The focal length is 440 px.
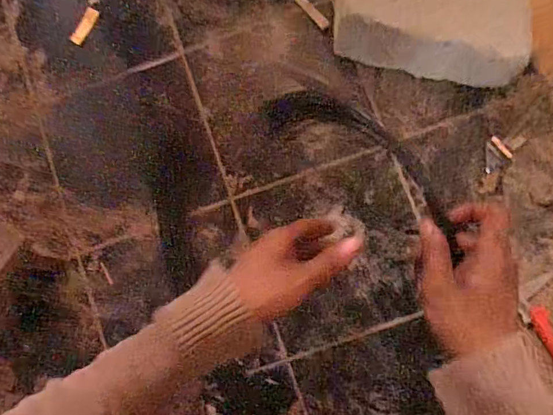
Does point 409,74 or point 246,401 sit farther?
point 409,74

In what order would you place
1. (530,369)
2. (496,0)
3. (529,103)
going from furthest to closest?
(529,103), (496,0), (530,369)

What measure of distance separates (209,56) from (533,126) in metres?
0.39

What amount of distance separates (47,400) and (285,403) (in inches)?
10.72

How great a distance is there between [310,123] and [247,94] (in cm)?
8.6

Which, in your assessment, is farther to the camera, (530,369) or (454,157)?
(454,157)

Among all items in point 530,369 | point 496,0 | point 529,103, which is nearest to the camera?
point 530,369

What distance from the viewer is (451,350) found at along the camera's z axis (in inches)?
13.24

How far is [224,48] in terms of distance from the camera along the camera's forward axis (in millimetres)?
546

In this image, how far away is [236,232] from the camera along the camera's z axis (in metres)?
0.52

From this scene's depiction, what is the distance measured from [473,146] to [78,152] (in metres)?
0.48

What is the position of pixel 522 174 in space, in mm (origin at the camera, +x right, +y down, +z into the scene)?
(284, -37, 515)

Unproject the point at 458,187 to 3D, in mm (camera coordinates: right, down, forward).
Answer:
(211, -23, 516)

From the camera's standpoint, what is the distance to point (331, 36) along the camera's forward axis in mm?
539

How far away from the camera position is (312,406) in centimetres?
49.1

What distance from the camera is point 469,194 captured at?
51.2 centimetres

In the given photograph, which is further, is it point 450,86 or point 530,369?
point 450,86

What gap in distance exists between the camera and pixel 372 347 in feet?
1.64

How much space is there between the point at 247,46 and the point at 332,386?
41.9cm

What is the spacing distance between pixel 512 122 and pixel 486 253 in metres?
0.24

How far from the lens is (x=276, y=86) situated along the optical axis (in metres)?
0.54

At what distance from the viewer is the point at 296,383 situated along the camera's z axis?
0.49 meters

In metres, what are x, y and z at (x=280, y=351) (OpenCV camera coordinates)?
(0.005, 0.167, 0.497)
